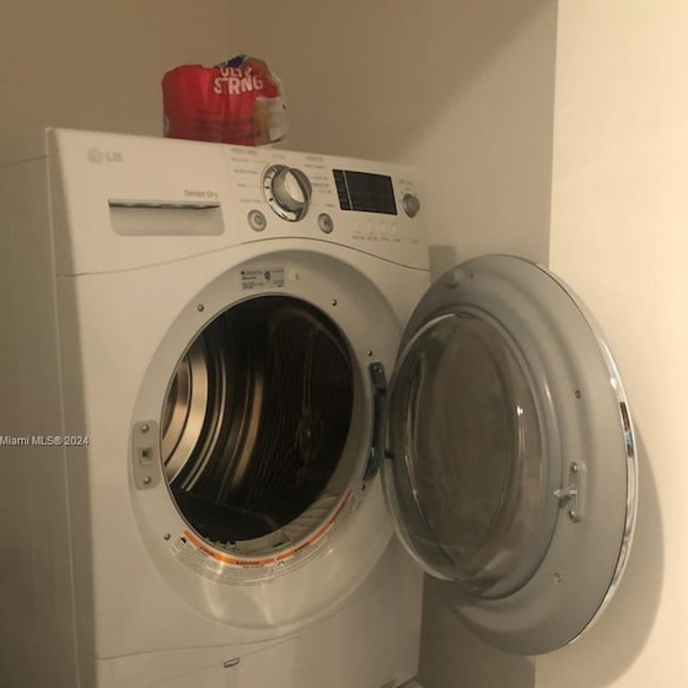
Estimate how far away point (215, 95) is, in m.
1.085
